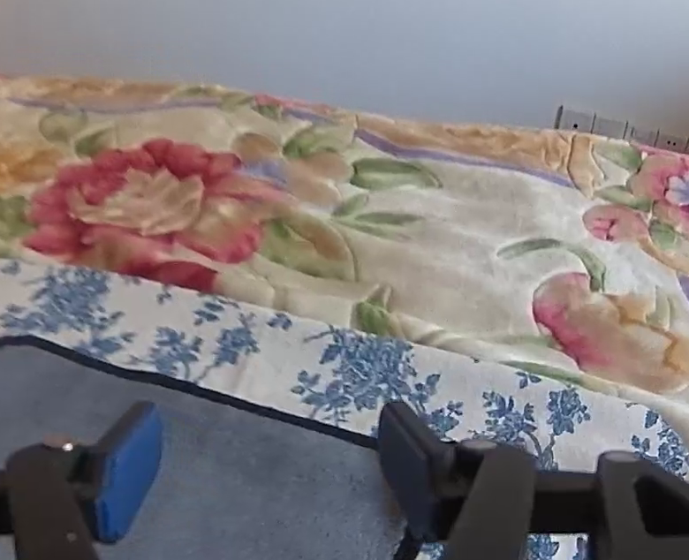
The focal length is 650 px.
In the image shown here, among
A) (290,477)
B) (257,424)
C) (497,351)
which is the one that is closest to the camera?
(290,477)

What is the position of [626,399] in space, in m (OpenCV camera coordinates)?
(0.203, 0.085, 0.433)

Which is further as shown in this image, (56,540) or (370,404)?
(370,404)

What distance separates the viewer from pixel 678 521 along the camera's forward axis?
7.7cm

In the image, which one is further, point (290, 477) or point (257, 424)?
point (257, 424)

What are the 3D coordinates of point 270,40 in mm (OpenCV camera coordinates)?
(-173, -590, 1531)

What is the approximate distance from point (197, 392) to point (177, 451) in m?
0.05

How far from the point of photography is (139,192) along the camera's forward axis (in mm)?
643

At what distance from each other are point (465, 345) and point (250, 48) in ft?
4.24

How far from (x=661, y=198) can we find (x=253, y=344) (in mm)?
530

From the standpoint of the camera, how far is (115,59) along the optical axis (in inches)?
64.48

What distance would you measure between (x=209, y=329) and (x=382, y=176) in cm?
33.0

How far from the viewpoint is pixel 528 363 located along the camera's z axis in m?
0.45

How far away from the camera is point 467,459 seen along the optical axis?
0.10 m

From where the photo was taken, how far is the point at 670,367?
1.560 feet

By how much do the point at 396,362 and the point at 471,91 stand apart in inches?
47.73

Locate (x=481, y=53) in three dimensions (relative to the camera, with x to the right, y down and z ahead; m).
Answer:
(0.328, -0.522, 1.442)

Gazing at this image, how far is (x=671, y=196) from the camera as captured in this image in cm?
70.8

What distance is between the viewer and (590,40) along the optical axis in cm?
136.4

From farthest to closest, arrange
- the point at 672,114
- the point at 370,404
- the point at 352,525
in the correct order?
the point at 672,114 > the point at 370,404 > the point at 352,525

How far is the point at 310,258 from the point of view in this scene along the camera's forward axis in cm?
57.5

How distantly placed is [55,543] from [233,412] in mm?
310
